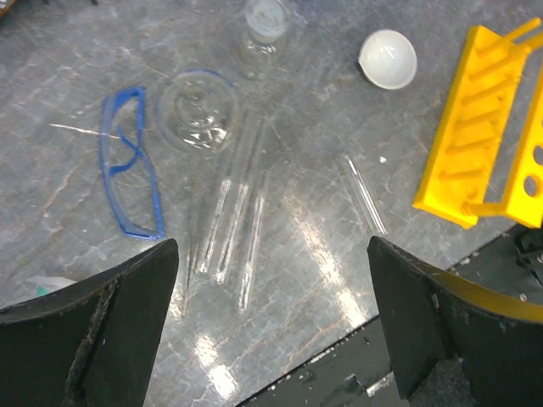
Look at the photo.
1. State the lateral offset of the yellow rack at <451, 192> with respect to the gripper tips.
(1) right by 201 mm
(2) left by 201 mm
(1) right by 201 mm
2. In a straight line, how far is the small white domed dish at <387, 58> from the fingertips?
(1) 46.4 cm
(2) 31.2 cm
(2) 31.2 cm
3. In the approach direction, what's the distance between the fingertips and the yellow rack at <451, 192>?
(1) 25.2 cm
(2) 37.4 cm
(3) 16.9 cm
(3) 16.9 cm
